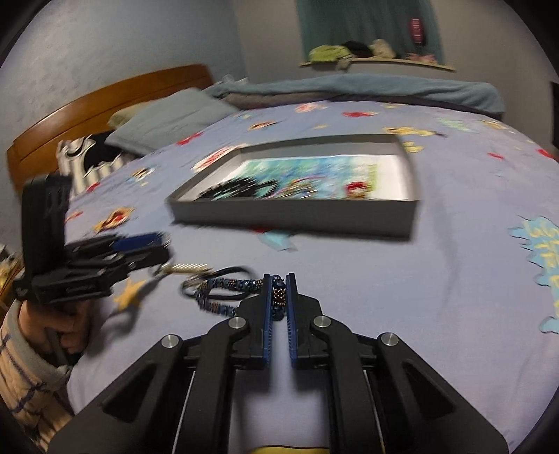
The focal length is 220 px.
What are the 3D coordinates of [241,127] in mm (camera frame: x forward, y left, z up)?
(735, 130, 379)

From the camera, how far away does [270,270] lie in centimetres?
16.3

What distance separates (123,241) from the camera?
0.632 feet

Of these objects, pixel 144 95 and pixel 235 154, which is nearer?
pixel 235 154

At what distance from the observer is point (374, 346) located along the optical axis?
6.8cm

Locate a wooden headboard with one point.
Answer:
(104, 101)

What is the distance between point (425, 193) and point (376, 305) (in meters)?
0.151

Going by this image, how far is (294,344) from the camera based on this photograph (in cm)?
7.2

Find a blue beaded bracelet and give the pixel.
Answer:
(223, 285)

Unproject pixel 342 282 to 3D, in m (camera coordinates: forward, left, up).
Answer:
(0.138, -0.044, -0.036)

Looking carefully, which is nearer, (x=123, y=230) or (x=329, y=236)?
(x=329, y=236)

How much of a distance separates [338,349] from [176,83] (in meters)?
1.803

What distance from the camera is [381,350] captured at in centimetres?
6.3

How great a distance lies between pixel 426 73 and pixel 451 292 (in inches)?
91.95

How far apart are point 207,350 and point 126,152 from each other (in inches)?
43.16

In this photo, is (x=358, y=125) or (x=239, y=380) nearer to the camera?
(x=239, y=380)

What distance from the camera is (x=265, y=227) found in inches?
8.27

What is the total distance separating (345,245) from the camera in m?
0.165

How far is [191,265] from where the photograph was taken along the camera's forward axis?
0.613 ft
